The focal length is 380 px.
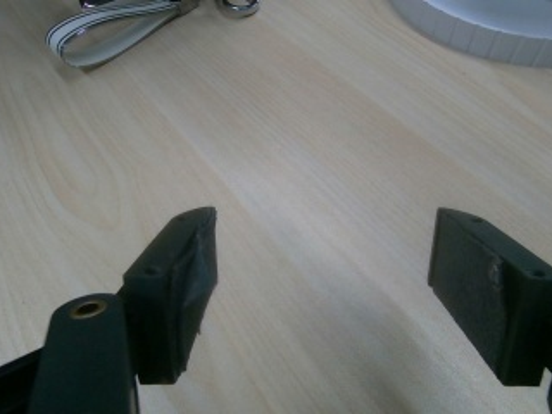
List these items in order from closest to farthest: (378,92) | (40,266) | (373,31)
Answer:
(40,266)
(378,92)
(373,31)

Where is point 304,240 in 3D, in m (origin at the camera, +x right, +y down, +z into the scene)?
(0.011, 0.013, 0.146)

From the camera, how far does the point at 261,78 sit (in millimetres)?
191

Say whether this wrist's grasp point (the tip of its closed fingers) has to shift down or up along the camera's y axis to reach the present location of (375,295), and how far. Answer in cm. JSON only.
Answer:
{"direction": "down", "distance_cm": 2.5}

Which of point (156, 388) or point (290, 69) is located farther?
point (290, 69)

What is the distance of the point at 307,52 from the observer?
0.197 metres

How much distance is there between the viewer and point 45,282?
5.89 inches

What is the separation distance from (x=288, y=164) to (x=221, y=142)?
0.034 m

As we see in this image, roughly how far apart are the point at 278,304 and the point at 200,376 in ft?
0.116

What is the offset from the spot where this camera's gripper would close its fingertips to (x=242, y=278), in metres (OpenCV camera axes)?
(-0.025, 0.020, 0.030)

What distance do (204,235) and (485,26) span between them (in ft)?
0.567

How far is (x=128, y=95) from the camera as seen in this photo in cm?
19.5

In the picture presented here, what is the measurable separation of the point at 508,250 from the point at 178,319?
0.215ft

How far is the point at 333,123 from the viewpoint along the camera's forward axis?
0.567ft

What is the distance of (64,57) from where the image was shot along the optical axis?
0.652ft

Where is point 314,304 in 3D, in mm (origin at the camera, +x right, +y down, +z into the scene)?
(14, 35, 134)

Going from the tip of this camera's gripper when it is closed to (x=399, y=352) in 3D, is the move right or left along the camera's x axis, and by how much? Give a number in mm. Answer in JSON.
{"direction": "right", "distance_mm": 28}

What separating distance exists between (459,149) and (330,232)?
0.069 meters

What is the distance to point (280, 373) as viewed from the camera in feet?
0.407

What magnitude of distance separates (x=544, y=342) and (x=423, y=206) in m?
0.085

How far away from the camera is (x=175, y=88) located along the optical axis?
0.638 feet

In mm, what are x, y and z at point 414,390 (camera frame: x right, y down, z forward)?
(44, 58, 117)

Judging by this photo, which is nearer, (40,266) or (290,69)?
(40,266)

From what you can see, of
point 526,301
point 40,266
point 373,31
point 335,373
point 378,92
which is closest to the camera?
point 526,301

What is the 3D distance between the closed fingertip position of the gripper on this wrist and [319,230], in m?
0.036

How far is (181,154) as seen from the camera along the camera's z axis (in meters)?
0.173

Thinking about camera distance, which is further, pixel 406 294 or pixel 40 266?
pixel 40 266
